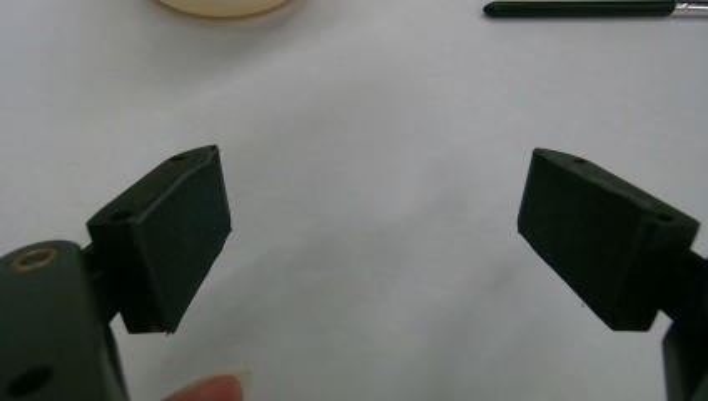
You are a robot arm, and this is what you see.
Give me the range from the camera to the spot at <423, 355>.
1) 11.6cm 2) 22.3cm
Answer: 1)
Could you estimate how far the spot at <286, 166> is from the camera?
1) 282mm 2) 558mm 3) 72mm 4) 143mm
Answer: 4)
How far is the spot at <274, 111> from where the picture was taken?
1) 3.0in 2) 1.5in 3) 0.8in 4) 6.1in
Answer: 4)
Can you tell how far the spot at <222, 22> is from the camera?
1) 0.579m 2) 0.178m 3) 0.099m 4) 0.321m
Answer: 2)
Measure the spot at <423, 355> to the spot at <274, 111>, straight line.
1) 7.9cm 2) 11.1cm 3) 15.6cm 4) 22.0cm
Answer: 2)
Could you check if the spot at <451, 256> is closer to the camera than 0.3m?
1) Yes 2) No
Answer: 1)
